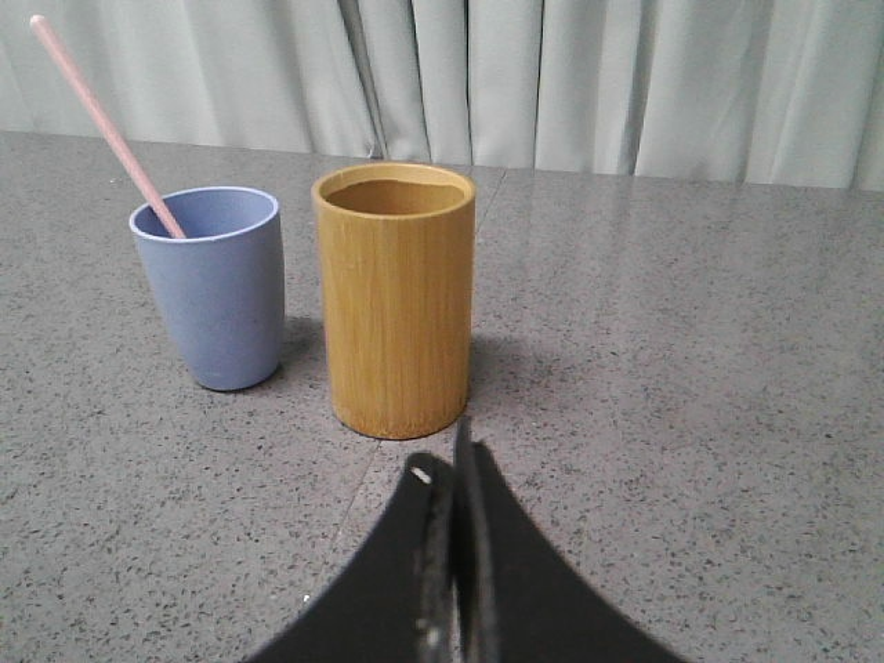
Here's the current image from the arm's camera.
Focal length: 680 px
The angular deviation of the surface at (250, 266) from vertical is 4 degrees.
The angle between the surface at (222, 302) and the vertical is 5 degrees.
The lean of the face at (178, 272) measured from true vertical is 5 degrees.
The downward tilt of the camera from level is 32 degrees.
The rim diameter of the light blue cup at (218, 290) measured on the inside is 7.1 cm.
